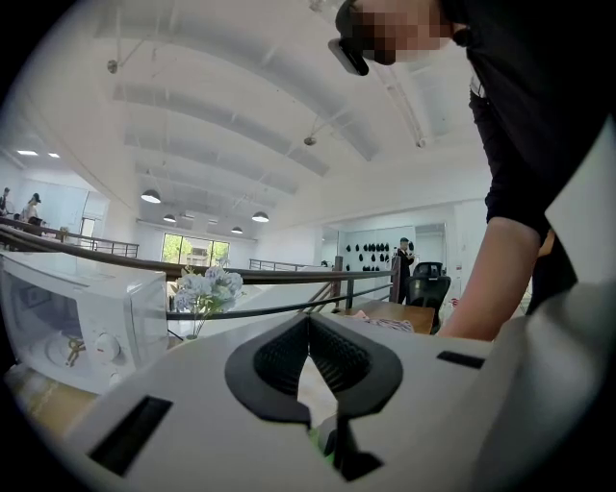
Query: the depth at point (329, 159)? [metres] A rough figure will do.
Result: 3.36 m
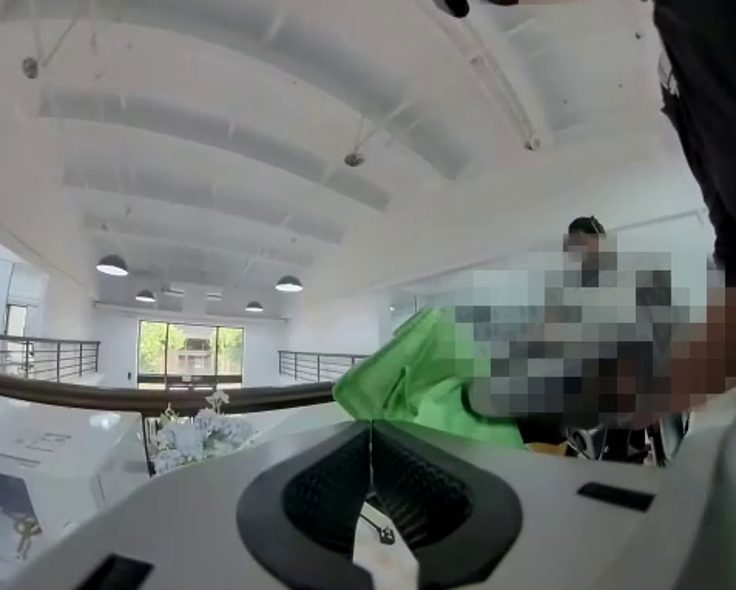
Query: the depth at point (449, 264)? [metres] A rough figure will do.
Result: 3.09 m
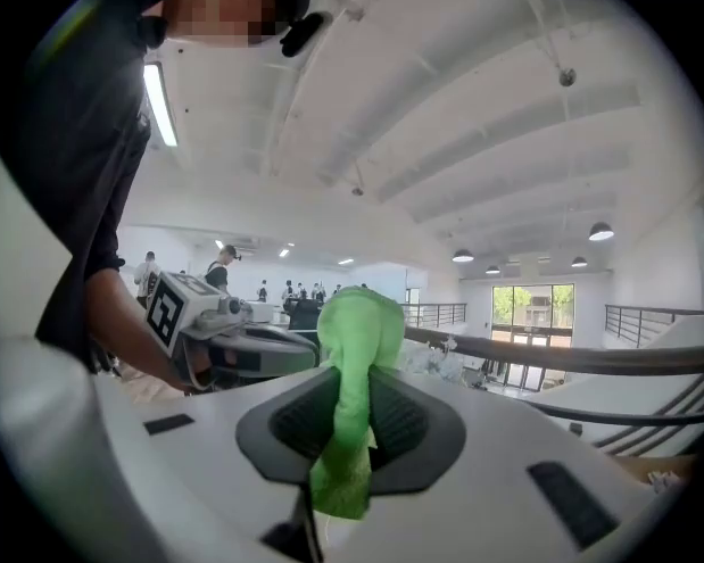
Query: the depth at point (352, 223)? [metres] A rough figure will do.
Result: 3.51 m
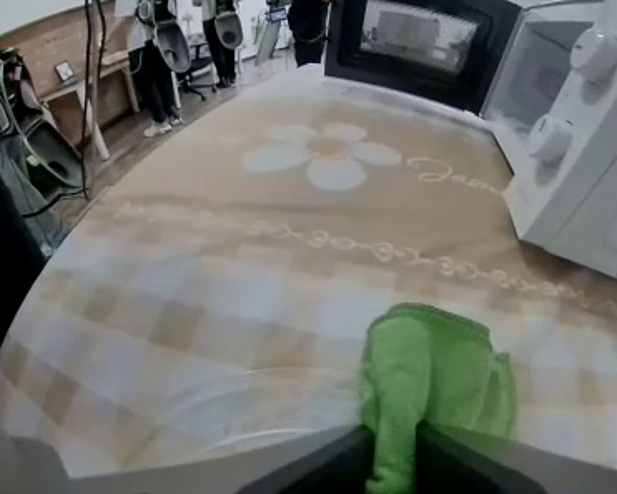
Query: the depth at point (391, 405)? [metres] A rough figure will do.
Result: 0.08 m
